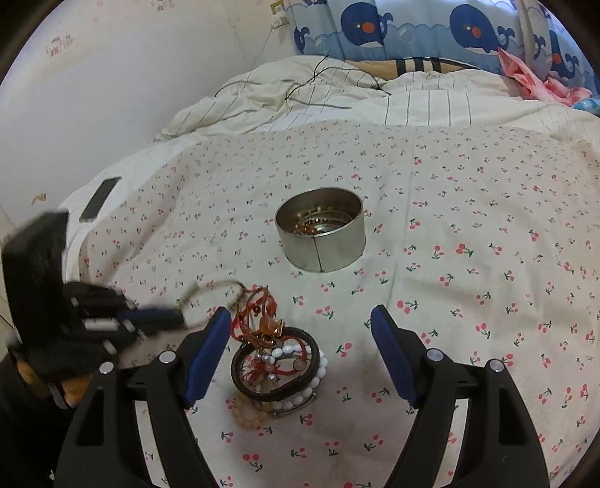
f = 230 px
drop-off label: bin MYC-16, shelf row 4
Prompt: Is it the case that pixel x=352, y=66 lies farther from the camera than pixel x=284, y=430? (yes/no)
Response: yes

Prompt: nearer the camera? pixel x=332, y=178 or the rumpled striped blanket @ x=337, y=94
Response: pixel x=332, y=178

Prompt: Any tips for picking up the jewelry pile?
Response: Grip it gently and lift slowly, since the loops look tangled and the strands could snag or snap.

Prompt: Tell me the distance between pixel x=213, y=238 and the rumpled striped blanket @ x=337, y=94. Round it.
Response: 66 centimetres

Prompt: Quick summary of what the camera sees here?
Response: A gripper's jaws over a bed with a small-print sheet, with a pile of bracelets, a round metal container, a phone-like dark slab and a whale-print curtain behind.

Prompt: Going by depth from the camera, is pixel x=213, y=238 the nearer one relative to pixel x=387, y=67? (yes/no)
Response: yes

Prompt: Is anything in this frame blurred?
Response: Yes, the dark gripper-like object at the left edge is blurry, while the middle of the bed is reasonably sharp.

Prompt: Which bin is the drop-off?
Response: The drop-off is bin MYC-16.

